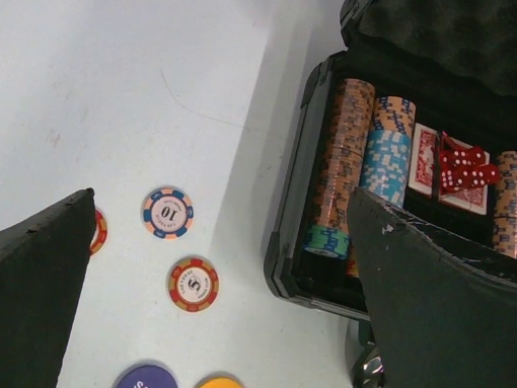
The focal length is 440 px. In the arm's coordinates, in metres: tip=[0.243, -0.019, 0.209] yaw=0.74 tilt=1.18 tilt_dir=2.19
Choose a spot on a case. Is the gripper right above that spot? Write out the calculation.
Case: at (497, 8)
Going straight down, the gripper lands at: (148, 243)
Offset right in the image ≈ 0.257 m
Offset up in the image ≈ 0.182 m
Image right, in the arm's axes = (cos(yaw), sin(yaw)) = (cos(0.74), sin(0.74)) = (0.738, 0.674)
Image up, in the arm's axes = (-sin(yaw), cos(yaw)) = (-0.674, 0.738)
Move = offset right · image right + offset up · image up = 0.257 · (0.738, 0.674) + 0.182 · (-0.674, 0.738) = (0.067, 0.308) m
New position = tip + move = (0.243, -0.019) + (0.067, 0.308) = (0.310, 0.289) m
Distance to move = √(0.067² + 0.308²) = 0.315 m
Lined up (within 0.02 m)? 0.315 ≥ 0.02, so no
